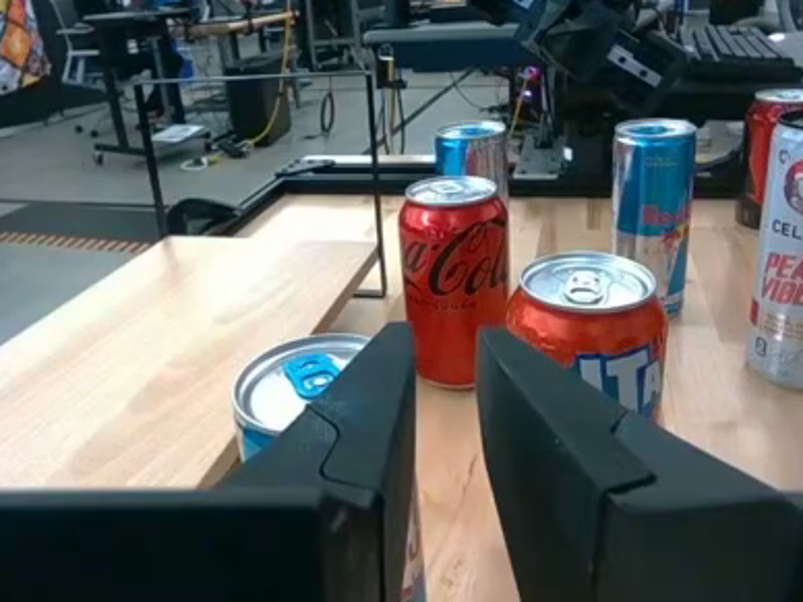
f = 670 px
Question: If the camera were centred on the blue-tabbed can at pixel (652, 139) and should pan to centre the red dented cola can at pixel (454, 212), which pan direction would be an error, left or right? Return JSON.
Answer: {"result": "right"}

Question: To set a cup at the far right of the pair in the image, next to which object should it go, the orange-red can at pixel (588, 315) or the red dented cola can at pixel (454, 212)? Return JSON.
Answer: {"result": "the orange-red can"}

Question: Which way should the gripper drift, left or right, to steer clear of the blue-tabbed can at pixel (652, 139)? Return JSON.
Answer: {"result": "left"}

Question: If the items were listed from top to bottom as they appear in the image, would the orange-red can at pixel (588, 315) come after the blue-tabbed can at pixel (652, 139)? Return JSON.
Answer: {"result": "yes"}

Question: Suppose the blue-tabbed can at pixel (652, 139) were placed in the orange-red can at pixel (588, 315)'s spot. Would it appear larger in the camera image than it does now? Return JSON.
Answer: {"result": "yes"}

